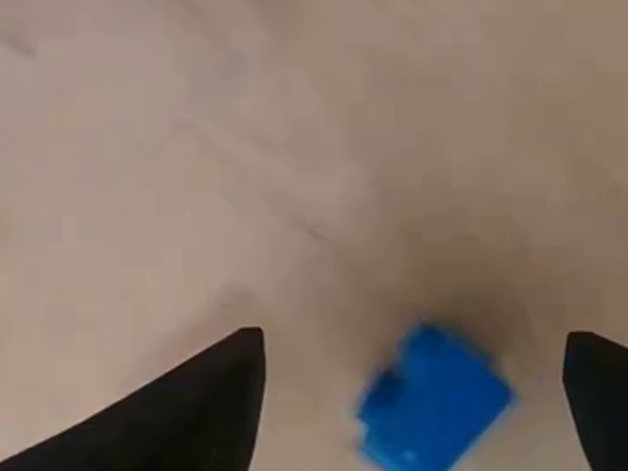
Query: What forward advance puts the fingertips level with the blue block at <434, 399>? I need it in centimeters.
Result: 2.4 cm forward.
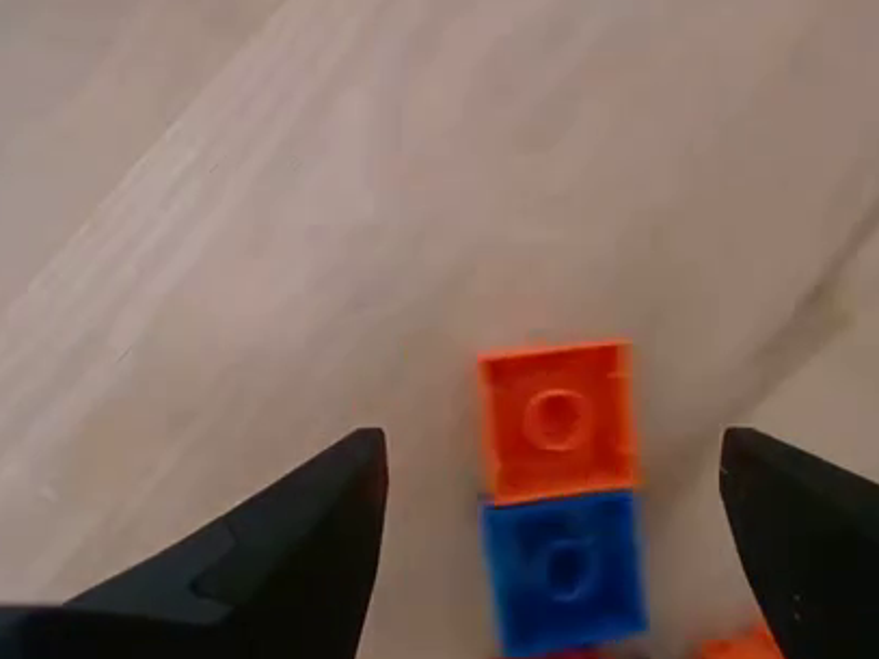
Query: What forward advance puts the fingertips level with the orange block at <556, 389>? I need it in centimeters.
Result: 4.9 cm forward.
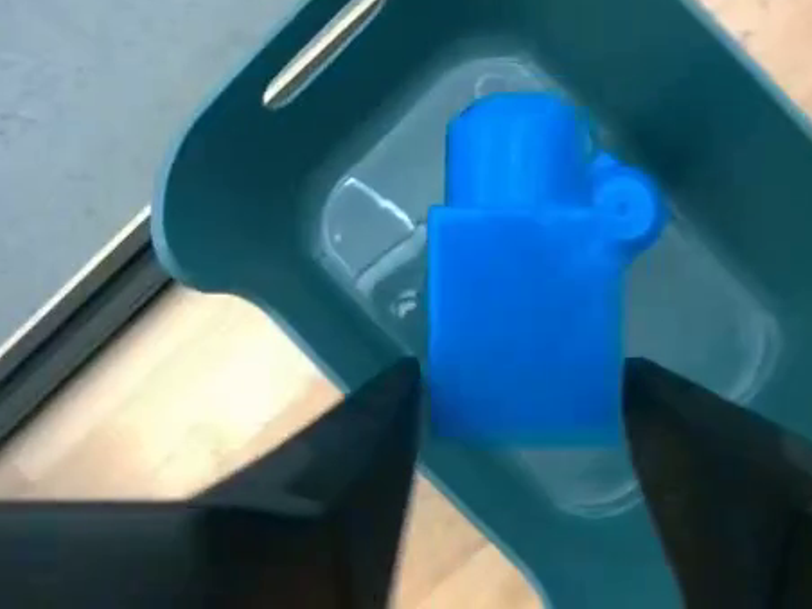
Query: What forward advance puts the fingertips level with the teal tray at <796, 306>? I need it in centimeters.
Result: 10.3 cm forward.
